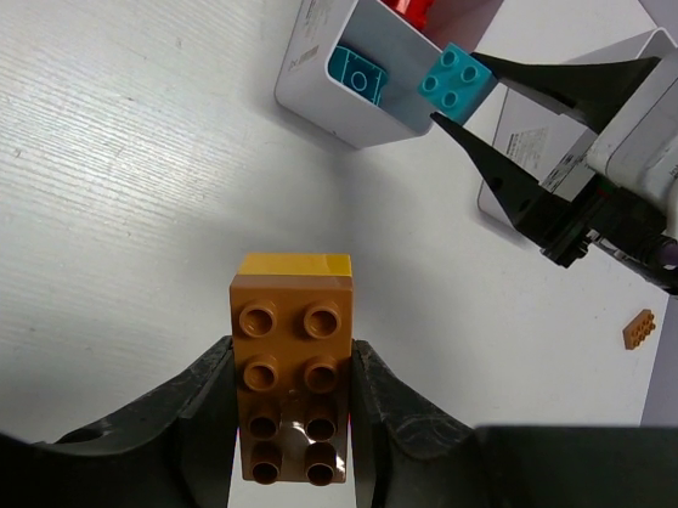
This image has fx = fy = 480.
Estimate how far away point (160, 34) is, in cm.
30.8
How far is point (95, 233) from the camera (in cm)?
30.0
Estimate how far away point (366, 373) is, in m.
0.11
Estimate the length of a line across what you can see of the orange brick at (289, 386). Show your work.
True size ≈ 6.9 cm
Endpoints: (287, 481), (292, 255)
Size in the image = √((292 − 287)² + (481 − 255)²) = 226 px
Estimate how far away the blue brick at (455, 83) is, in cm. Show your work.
True size ≈ 3.5 cm
Endpoints: (432, 66), (481, 102)
Size in the image = √((481 − 432)² + (102 − 66)²) = 61 px
Distance = focal length × true size / size in the image = 480 × 3.5 / 61 = 27.5 cm
